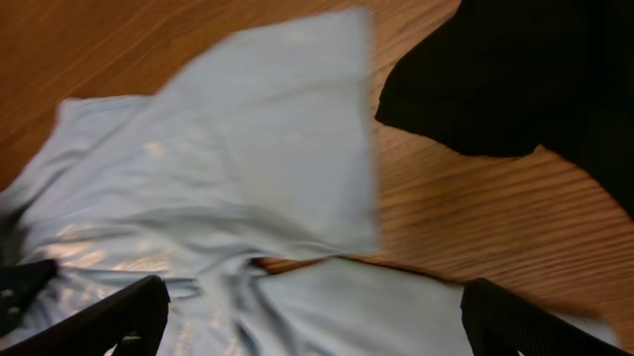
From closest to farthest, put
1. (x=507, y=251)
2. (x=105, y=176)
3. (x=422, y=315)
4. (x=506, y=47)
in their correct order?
1. (x=506, y=47)
2. (x=507, y=251)
3. (x=422, y=315)
4. (x=105, y=176)

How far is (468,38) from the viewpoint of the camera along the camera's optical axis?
0.221m

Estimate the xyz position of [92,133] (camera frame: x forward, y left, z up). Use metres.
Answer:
(0.342, 0.238, 0.047)

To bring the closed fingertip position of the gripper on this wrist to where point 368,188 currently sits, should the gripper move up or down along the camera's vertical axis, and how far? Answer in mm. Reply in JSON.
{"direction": "up", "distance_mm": 25}

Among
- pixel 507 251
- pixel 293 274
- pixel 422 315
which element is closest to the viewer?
pixel 507 251

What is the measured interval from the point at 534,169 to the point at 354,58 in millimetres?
157

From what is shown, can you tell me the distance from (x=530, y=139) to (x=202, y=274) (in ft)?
1.009

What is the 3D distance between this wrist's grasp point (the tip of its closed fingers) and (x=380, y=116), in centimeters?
18.2

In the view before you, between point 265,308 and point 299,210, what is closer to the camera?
point 299,210

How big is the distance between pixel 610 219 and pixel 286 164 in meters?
0.241

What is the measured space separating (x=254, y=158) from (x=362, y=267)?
13.5cm

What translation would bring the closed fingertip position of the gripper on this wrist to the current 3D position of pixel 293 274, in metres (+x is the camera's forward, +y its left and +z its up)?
(0.199, 0.018, -0.055)

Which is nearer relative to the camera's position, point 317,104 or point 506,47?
point 506,47

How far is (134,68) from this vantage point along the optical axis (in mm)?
317

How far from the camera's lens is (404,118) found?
242 mm

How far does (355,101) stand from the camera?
0.260 meters

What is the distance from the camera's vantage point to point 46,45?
34.5 centimetres

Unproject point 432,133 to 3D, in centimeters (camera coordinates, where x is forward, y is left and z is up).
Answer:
(24.1, -8.9, 3.2)

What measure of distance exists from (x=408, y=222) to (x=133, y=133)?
0.282m

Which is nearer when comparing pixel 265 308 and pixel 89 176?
pixel 265 308

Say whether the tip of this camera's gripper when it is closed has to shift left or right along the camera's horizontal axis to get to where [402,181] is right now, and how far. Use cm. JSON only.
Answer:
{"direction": "right", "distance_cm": 7.1}

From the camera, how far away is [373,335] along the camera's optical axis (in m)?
0.279

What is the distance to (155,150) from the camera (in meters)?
0.322

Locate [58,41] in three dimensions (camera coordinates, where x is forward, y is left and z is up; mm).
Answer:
(339, 272, 145)

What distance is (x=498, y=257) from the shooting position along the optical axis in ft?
0.799

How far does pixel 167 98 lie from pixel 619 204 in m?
0.375

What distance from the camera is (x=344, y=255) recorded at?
27.8 centimetres
